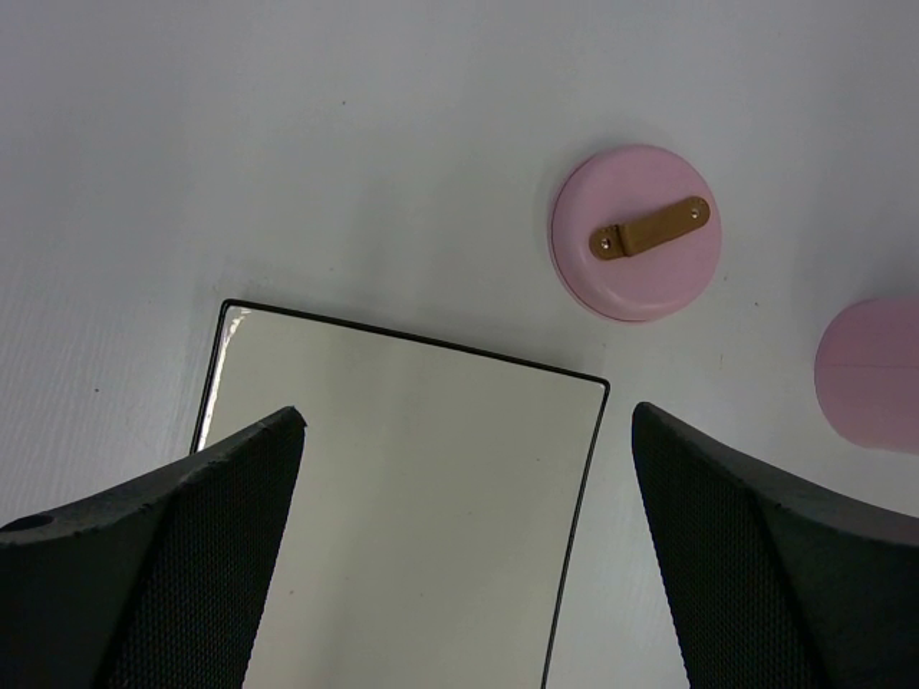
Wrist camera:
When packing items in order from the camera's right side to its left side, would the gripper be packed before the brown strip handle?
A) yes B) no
B

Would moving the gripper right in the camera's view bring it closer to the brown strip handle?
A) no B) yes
B

